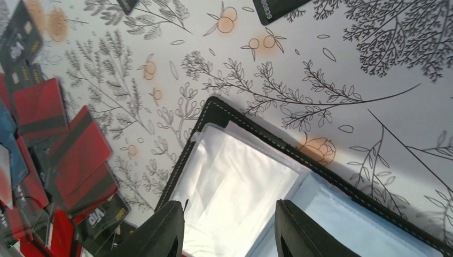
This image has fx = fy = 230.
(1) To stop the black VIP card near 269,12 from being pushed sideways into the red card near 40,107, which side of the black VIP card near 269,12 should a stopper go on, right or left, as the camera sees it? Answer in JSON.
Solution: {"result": "left"}
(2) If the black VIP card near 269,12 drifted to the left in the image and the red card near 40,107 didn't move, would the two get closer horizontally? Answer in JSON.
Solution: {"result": "yes"}
